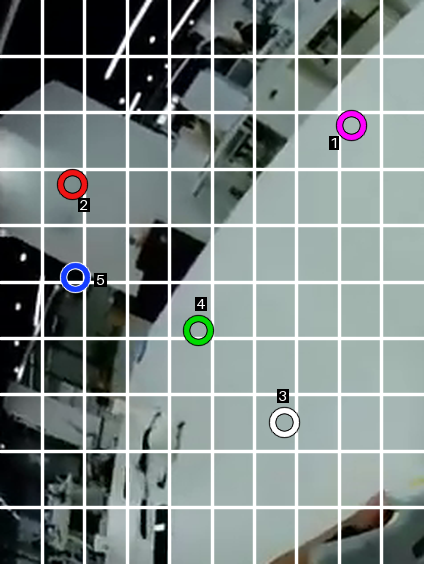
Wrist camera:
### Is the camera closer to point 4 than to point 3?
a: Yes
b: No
b

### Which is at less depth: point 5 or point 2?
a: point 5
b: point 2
b

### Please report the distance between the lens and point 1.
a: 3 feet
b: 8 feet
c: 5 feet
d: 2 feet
d

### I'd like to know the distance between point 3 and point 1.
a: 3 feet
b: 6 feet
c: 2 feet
c

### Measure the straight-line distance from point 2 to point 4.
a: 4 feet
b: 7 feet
b

